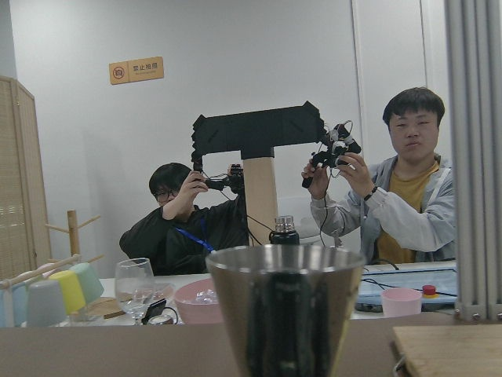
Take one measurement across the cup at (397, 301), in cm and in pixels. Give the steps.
True size ≈ 6.9 cm
Edge pixels: (382, 303), (420, 299)
Size in pixels = √((420 − 382)² + (303 − 299)²) = 38 px
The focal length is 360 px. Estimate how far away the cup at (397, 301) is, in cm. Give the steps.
Depth = focal length × true size ÷ size in pixels = 360 × 6.9 ÷ 38 = 65.4 cm
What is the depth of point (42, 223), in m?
2.073
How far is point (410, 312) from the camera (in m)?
0.684
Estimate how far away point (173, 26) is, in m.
2.516
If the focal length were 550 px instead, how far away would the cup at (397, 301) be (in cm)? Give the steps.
Depth = focal length × true size ÷ size in pixels = 550 × 6.9 ÷ 38 = 99.9 cm
